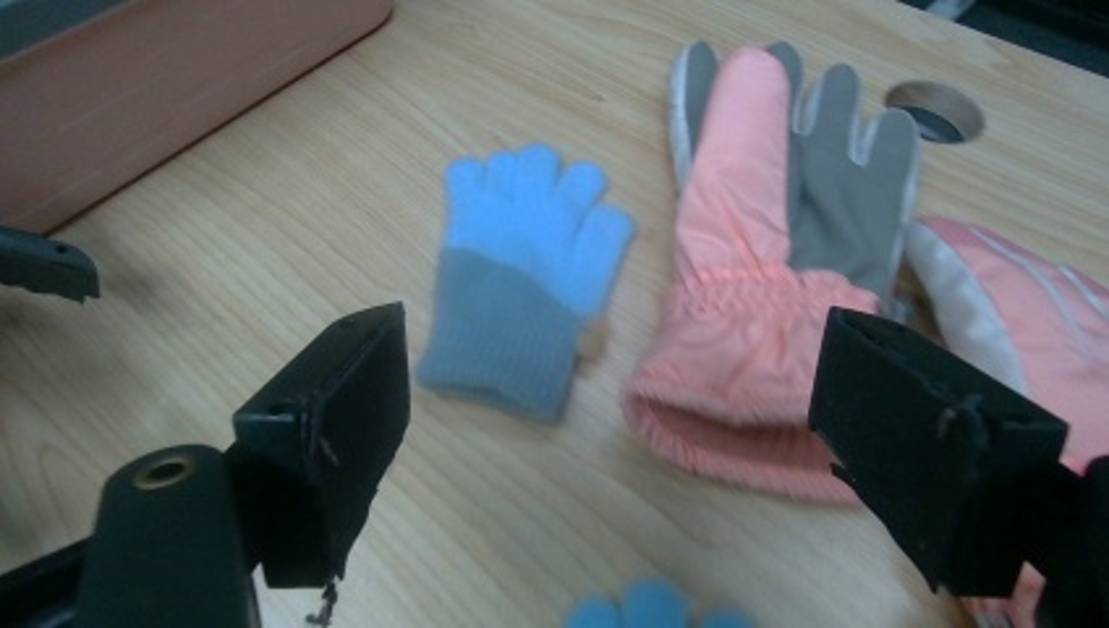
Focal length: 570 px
> If something were placed exactly halfway between the pink glove at <717, 391> and the light-blue knitted shark-face glove at <537, 242>, would it appear to the right of the pink glove at <717, 391>?
no
> Suppose the image is a map with north at the top. Is the pink glove at <717, 391> north of the light-blue knitted shark-face glove at <537, 242>?
no
> If we want the pink glove at <717, 391> and the light-blue knitted shark-face glove at <537, 242> less likely to touch, which way should the light-blue knitted shark-face glove at <537, 242> be nudged sideways in the picture, right or left?
left
> If the photo were a map with north at the top, would the pink glove at <717, 391> be north of the light-blue knitted shark-face glove at <537, 242>?
no
